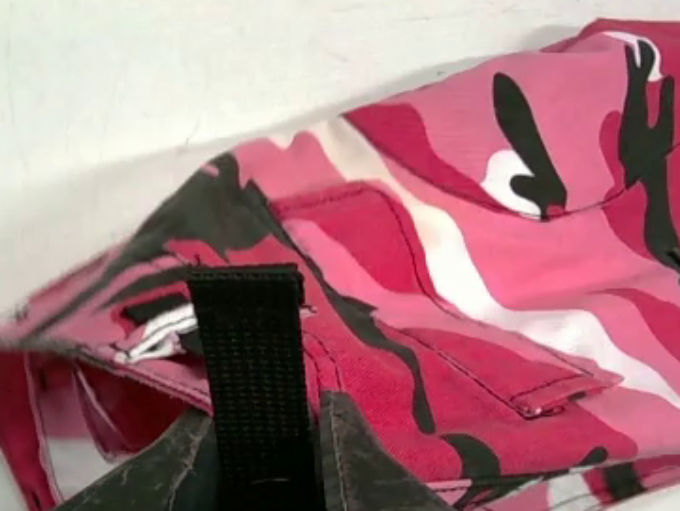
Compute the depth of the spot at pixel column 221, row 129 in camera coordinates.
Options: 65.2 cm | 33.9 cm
33.9 cm

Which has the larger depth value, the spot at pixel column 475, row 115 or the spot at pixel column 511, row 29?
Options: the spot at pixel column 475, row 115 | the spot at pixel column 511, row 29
the spot at pixel column 511, row 29

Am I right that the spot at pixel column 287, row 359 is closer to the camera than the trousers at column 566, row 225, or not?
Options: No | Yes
Yes

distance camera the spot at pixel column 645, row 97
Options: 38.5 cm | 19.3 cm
38.5 cm

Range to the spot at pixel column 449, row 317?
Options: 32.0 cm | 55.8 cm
32.0 cm

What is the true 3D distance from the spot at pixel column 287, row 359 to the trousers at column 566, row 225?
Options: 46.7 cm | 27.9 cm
27.9 cm

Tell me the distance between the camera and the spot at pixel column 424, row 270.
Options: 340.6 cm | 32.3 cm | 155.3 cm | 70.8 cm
32.3 cm

